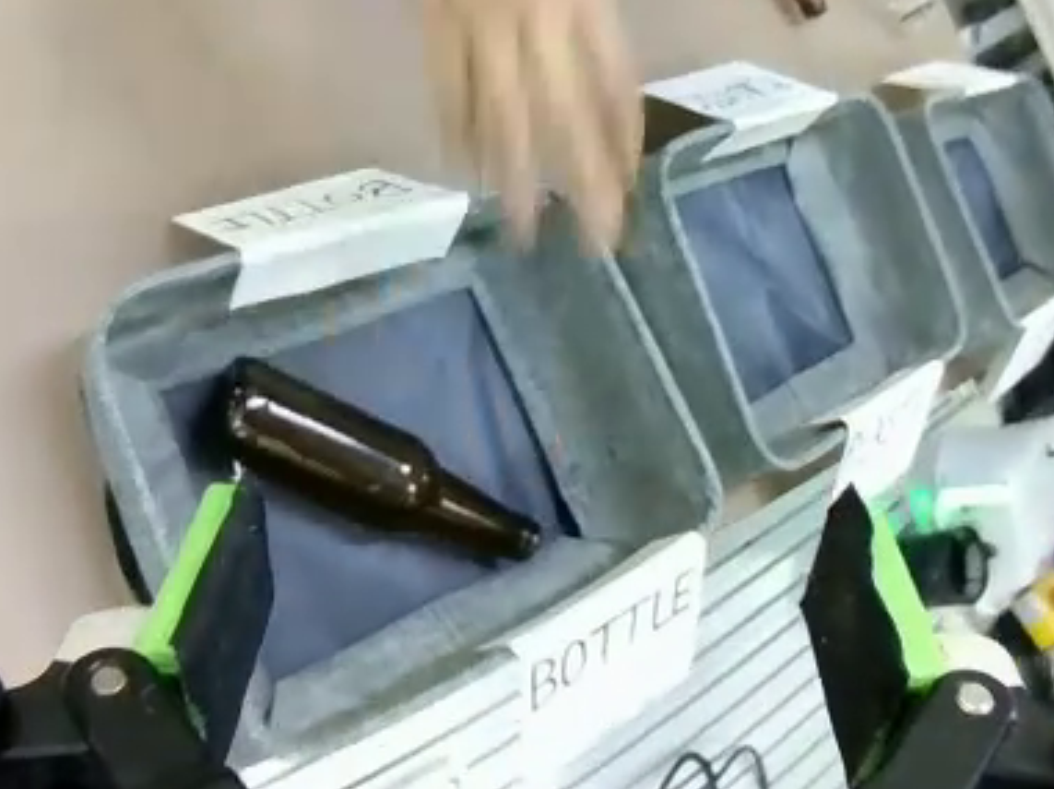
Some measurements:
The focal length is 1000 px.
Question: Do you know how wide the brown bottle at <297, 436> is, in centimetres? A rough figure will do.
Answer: 5 cm

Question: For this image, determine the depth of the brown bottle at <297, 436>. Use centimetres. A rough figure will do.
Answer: 48 cm

